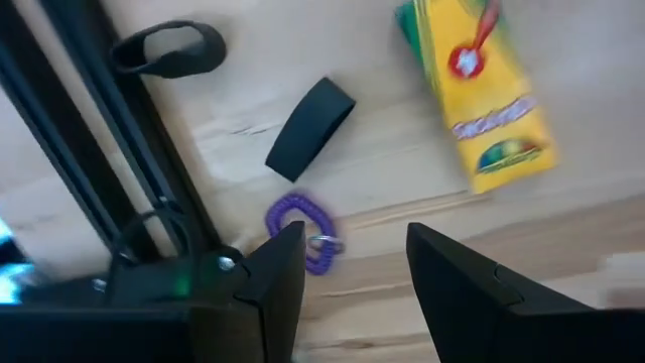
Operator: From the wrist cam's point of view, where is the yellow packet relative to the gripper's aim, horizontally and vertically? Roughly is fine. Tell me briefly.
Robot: Move 0.06 m to the right and 0.05 m up.
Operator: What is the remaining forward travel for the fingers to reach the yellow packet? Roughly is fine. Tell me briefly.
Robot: 0.05 m.
